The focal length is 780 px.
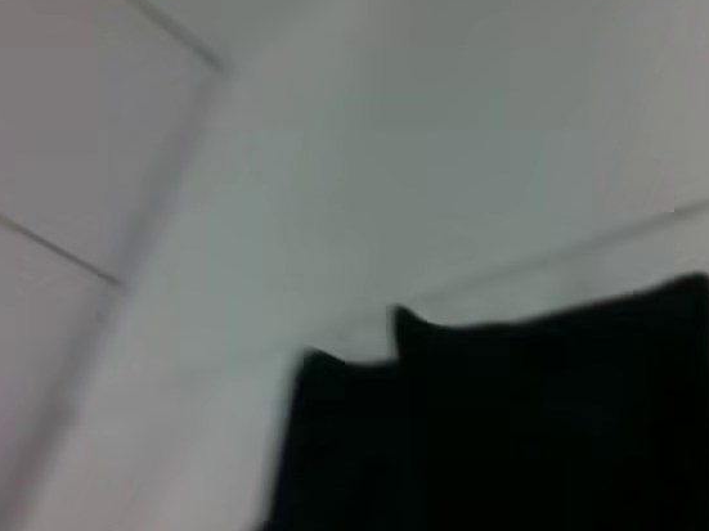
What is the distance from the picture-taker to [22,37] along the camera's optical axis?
3.169ft

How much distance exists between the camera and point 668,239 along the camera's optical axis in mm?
372

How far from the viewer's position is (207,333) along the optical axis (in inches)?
27.67

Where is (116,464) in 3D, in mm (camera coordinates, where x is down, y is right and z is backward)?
(177, -211, -692)

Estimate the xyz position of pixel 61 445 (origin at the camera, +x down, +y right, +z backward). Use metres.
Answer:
(0.189, -0.307, -0.819)

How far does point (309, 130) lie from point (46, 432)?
1.470ft

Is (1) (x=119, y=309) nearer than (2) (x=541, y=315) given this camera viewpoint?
No

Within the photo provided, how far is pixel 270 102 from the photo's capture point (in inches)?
36.83

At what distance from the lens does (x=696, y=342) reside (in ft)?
1.08

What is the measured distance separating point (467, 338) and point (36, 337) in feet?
2.09

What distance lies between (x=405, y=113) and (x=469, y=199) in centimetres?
16.3

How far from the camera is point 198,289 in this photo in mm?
777

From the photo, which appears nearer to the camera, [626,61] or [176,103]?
[626,61]

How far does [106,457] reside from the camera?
718mm

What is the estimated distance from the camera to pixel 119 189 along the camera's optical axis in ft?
3.36

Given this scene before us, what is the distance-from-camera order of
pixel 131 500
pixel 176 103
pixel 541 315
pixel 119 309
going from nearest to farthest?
pixel 541 315
pixel 131 500
pixel 119 309
pixel 176 103

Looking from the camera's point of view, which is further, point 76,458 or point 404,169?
point 76,458

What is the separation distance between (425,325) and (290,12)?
0.71 m

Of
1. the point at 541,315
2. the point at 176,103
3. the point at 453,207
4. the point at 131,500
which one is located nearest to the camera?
the point at 541,315

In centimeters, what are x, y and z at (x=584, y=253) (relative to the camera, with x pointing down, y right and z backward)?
(-0.6, 12.0, -40.6)

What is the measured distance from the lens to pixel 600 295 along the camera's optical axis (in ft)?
1.26

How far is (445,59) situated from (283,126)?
0.26m

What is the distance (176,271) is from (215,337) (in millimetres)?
193
